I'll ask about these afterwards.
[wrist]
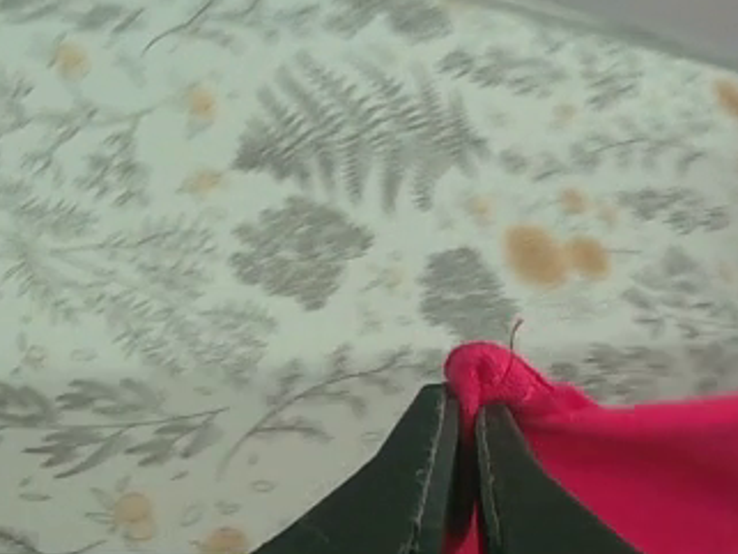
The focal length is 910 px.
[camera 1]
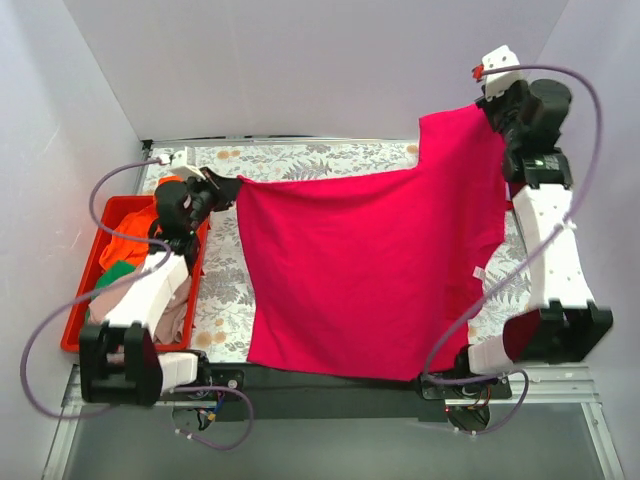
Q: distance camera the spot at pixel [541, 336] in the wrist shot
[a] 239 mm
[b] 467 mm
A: [b]
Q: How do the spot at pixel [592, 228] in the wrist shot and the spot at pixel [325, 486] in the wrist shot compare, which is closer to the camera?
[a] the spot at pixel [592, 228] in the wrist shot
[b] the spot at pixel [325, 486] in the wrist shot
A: [b]
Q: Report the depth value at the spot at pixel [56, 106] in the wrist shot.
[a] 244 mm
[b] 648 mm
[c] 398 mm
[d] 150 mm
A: [c]
